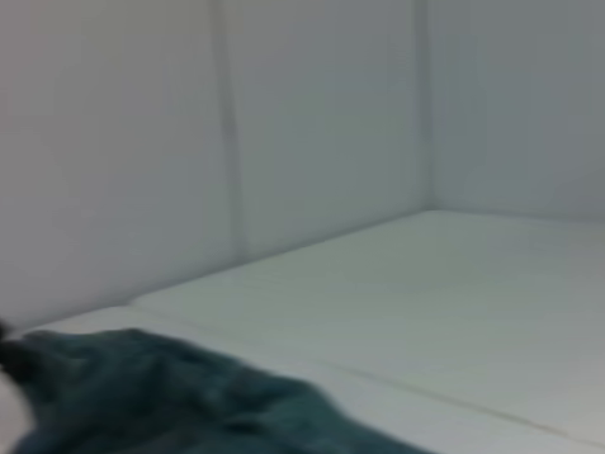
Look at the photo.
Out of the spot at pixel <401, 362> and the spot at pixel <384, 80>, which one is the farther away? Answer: the spot at pixel <384, 80>
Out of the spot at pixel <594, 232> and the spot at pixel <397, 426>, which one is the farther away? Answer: the spot at pixel <594, 232>
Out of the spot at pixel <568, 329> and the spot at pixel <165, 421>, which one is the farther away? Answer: the spot at pixel <568, 329>
